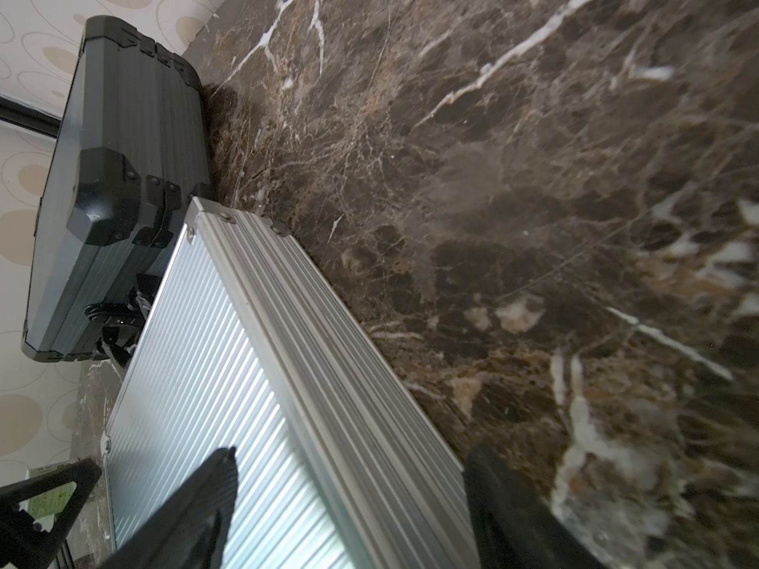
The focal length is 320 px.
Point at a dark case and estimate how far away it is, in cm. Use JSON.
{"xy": [128, 170], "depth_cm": 23.6}
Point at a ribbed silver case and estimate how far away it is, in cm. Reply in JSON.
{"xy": [258, 370], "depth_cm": 12.5}
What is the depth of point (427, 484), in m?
0.110
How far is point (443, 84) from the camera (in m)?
0.153
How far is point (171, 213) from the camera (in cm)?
25.0
